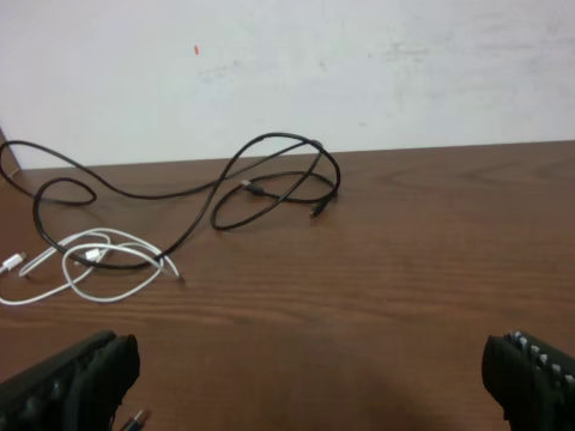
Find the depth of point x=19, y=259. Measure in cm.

44.4 cm

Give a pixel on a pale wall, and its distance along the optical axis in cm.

x=405, y=60, 52.6 cm

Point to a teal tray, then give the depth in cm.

no teal tray in view

